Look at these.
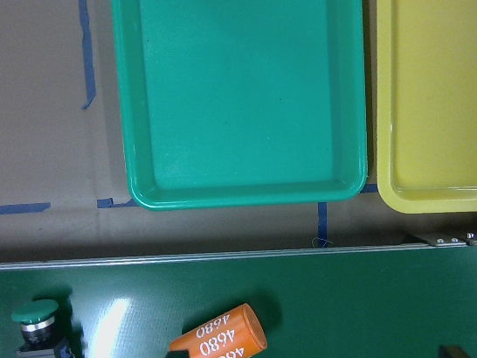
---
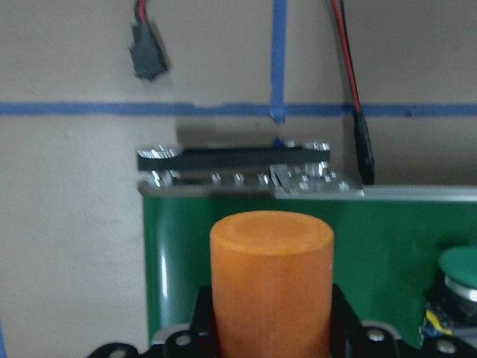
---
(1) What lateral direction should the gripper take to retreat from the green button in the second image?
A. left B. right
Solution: A
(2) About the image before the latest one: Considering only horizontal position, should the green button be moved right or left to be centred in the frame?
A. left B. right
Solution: B
